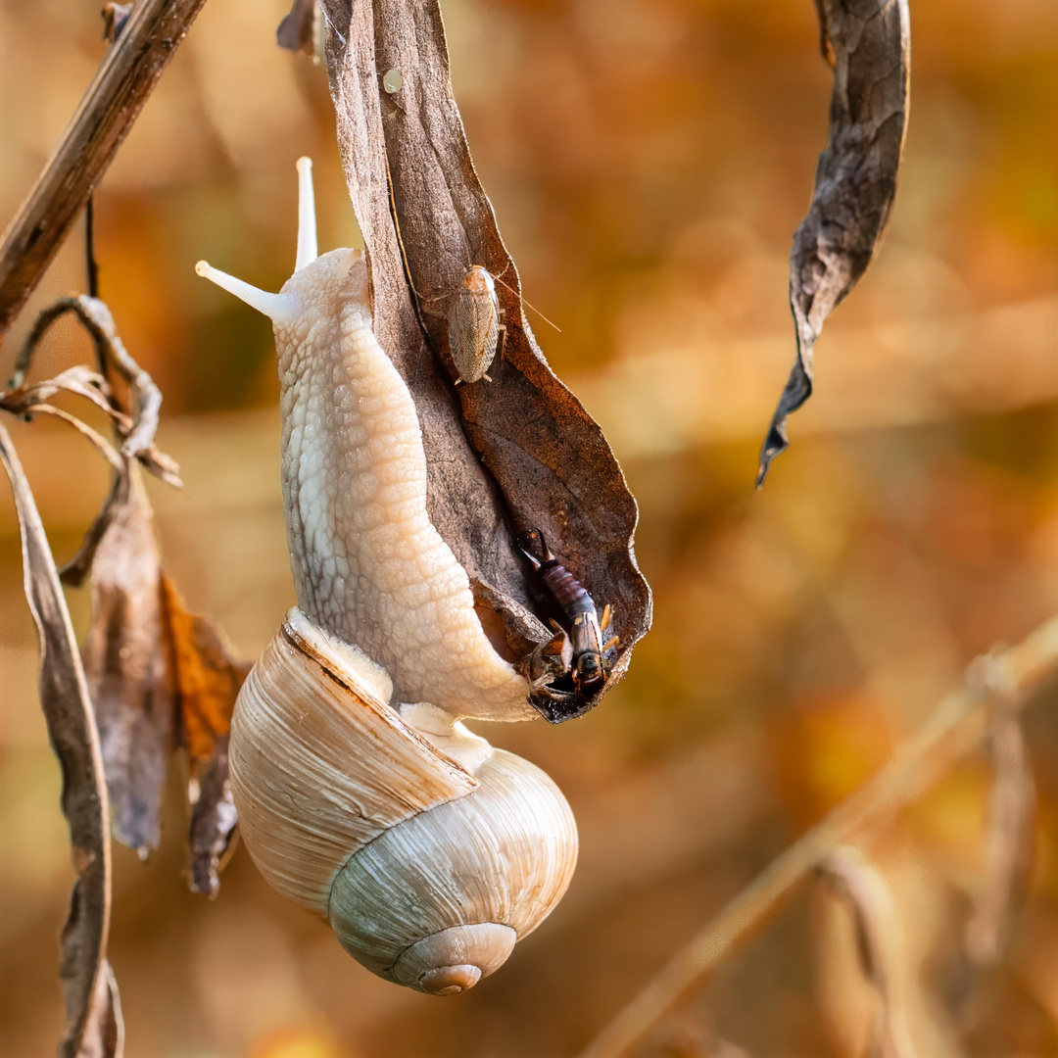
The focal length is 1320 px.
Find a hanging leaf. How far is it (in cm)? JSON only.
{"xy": [203, 733], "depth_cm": 12.6}
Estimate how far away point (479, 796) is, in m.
0.098
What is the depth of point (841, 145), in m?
0.101
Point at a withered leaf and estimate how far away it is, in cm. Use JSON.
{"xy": [130, 664], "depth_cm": 12.4}
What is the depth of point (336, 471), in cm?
10.1
